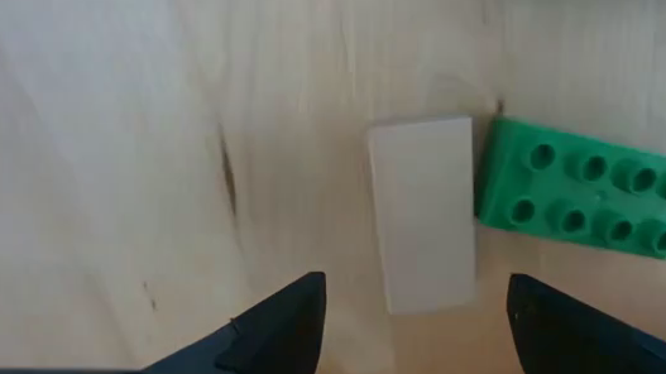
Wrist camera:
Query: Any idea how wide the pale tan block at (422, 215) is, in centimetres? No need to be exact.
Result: 4
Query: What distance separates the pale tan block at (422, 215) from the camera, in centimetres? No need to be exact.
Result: 16
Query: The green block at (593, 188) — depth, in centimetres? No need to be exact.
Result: 15
